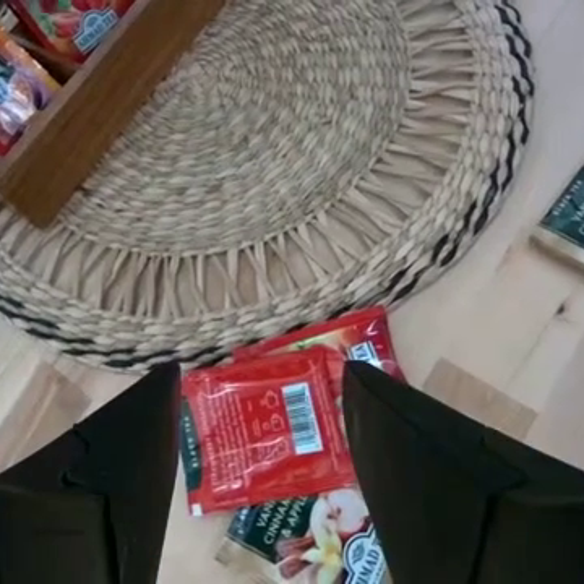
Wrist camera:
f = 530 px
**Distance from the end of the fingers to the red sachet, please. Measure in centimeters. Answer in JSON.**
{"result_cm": 13.8}

